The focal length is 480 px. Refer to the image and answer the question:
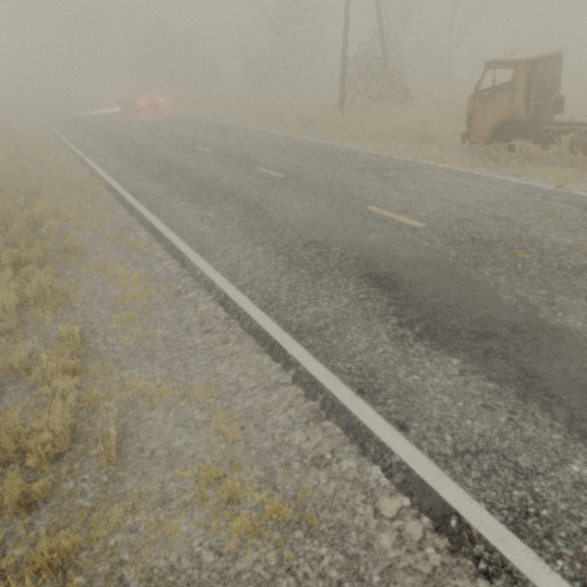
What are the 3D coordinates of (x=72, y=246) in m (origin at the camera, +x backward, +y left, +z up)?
(-9.62, 4.55, 0.99)

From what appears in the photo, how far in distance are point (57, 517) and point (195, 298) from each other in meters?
3.75

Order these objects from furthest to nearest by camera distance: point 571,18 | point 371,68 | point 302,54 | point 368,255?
point 571,18 > point 302,54 > point 371,68 > point 368,255

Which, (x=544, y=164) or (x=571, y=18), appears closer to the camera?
(x=544, y=164)

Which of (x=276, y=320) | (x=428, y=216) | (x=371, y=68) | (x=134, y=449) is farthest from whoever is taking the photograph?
(x=371, y=68)

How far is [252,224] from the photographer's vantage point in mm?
9536

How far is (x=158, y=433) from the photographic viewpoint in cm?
511

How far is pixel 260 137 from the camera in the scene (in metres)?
18.1

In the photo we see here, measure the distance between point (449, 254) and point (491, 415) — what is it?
333 cm

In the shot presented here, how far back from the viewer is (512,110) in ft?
40.0

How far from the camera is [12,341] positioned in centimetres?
691

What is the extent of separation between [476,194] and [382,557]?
7.88 m

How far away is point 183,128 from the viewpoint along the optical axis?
2181 centimetres

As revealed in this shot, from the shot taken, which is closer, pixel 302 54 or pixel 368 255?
pixel 368 255

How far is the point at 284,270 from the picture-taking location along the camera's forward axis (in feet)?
25.0

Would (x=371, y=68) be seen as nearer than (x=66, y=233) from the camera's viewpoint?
No

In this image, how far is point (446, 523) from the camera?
3.96 metres

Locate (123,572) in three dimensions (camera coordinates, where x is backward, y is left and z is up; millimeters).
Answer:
(-3894, 1291, -2064)

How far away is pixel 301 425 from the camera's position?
16.4 feet

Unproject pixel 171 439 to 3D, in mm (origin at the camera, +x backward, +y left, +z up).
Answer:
(-5021, 1234, -1422)

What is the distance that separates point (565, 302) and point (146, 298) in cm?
588

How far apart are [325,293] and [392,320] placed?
3.73 feet
